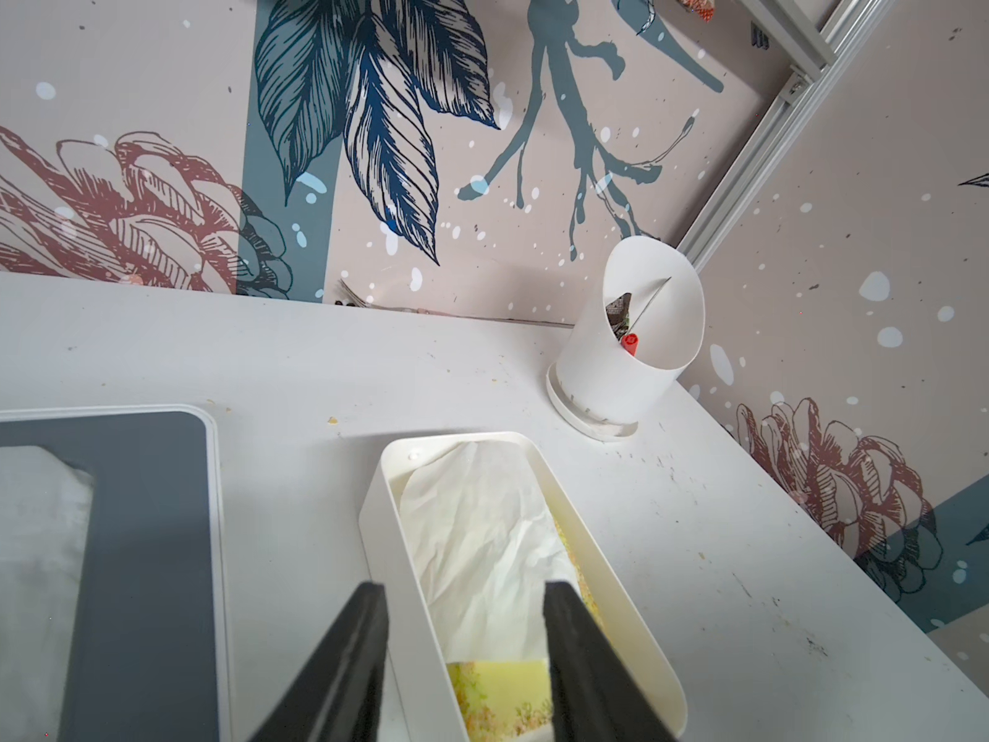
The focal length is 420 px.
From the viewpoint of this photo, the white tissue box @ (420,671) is 20 cm away.
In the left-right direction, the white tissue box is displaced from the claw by 2 cm to the left.
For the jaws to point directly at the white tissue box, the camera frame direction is down.
